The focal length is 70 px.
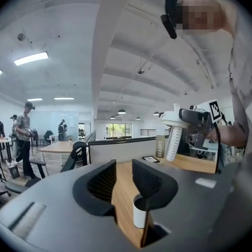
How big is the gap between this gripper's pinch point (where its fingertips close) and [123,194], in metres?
0.474

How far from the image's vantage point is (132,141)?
95.3 cm

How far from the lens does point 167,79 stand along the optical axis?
10.732 feet

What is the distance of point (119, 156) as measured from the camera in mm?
869

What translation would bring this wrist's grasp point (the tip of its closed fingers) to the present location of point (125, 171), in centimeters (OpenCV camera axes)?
(-1.4, 39.4, 55.2)

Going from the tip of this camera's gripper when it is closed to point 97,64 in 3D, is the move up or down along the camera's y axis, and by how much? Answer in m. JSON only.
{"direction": "up", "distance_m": 1.004}

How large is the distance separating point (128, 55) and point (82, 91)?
147.15 inches

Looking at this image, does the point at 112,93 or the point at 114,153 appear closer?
the point at 114,153

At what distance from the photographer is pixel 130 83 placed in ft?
12.790

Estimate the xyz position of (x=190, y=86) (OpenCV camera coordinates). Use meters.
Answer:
(3.807, -2.319, 3.234)

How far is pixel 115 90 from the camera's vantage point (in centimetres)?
448.1

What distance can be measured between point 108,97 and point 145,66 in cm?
359.1

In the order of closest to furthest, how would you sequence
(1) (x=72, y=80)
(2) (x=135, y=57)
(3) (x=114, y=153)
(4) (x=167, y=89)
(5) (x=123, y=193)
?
(5) (x=123, y=193) → (3) (x=114, y=153) → (2) (x=135, y=57) → (1) (x=72, y=80) → (4) (x=167, y=89)

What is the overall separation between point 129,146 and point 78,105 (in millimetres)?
5270

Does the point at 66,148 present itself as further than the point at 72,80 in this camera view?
No

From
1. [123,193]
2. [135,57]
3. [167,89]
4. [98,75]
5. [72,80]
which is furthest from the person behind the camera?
[167,89]

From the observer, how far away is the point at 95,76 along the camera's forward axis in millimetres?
1196

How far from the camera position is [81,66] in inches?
90.00

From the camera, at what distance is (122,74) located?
3.118 metres

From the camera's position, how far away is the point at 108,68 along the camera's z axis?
2674 millimetres

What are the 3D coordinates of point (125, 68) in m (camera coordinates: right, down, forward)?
(-0.029, -2.511, 2.767)

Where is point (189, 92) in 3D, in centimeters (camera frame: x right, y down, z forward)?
(467.9, -246.2, 418.4)

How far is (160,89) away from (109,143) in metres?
4.797

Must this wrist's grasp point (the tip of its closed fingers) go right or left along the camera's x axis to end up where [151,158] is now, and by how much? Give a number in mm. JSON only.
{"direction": "right", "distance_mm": 330}

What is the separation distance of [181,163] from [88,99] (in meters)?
5.866

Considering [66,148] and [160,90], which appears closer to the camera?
[66,148]

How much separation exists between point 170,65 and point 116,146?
3.650m
